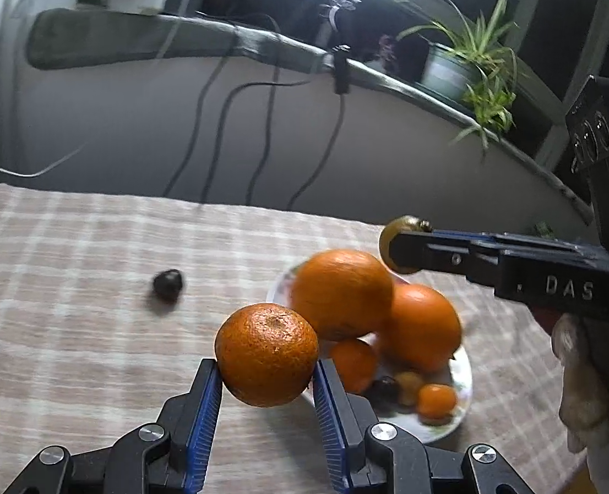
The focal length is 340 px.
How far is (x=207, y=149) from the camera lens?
1.527 feet

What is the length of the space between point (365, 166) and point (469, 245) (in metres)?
0.44

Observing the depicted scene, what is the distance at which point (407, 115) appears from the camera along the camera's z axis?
521 millimetres

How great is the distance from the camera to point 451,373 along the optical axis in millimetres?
249

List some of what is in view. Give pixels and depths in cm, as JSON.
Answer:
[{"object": "checked cloth", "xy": [27, 334], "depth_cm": 16.5}, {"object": "mandarin", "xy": [267, 355], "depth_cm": 10.5}]

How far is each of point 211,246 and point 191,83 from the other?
0.25 m

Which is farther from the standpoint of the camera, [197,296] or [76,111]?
[76,111]

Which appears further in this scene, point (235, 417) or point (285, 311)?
point (235, 417)

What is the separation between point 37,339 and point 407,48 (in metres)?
1.34

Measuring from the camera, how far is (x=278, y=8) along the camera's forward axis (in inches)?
18.42

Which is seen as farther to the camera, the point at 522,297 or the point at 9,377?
the point at 9,377

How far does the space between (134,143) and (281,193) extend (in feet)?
0.81

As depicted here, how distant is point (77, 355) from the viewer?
17.3cm

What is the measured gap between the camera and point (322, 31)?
0.45m

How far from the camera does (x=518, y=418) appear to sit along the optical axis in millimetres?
258

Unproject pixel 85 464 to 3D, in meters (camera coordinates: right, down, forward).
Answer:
(-0.053, 0.053, 0.057)

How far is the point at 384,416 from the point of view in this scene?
20.8 centimetres

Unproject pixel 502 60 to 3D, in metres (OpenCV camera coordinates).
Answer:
(0.374, -0.353, 0.482)
